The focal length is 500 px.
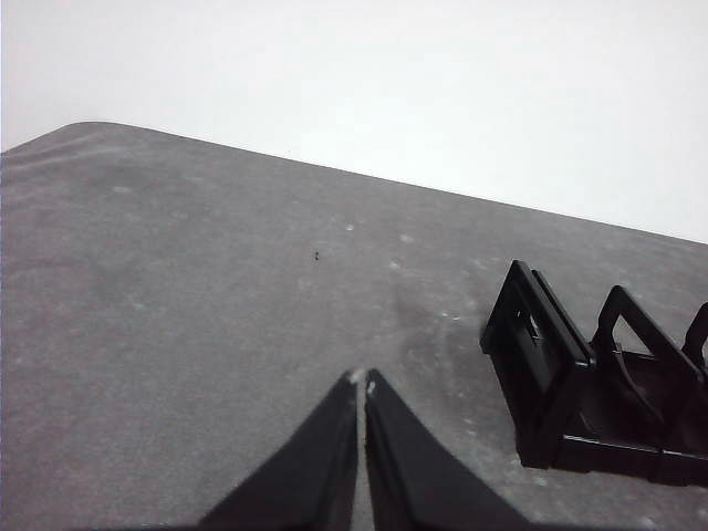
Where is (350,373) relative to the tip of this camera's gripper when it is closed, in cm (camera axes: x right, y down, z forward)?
(-0.9, 4.2, 21.1)

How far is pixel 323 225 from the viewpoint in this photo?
546 millimetres

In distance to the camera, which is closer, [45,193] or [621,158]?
[45,193]

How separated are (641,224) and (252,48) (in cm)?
61.5

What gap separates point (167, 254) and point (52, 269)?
0.275 feet

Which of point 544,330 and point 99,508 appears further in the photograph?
point 544,330

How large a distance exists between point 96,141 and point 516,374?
0.575 meters

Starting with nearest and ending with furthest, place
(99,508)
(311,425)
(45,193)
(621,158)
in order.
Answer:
(311,425) → (99,508) → (45,193) → (621,158)

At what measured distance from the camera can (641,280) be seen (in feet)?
1.945

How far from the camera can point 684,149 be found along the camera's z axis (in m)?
0.705

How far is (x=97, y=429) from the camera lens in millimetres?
262

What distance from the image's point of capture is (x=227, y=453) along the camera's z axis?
0.871ft

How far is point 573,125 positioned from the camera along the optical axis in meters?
0.696

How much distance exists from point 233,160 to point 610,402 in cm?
52.4

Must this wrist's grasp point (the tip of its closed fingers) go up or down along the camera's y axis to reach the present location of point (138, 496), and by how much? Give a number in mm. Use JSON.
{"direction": "down", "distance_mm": 78}

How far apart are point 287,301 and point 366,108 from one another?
389 millimetres

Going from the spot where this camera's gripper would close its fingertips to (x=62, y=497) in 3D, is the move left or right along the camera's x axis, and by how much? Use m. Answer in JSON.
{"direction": "left", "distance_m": 0.136}

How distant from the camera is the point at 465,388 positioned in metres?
0.351

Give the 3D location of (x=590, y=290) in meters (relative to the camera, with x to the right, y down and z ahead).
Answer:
(0.245, 0.026, 0.542)

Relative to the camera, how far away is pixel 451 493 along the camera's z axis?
7.2 centimetres

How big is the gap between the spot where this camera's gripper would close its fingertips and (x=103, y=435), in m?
0.200

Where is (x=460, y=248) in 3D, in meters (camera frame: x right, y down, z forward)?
(0.111, -0.020, 0.568)

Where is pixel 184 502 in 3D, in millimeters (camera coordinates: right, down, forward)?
(-83, 111, 237)

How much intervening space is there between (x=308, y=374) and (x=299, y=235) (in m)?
0.212

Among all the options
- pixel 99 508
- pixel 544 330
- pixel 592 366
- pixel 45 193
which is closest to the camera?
pixel 99 508

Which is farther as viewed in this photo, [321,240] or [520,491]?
[321,240]

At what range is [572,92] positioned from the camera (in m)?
0.676
